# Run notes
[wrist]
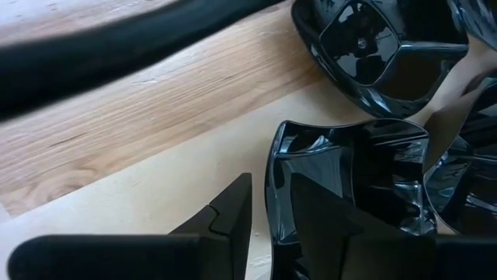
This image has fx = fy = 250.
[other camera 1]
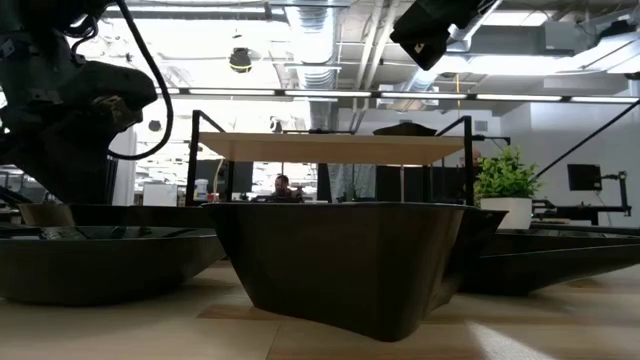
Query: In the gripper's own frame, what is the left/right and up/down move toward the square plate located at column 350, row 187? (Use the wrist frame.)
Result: 43 mm right, 13 mm down
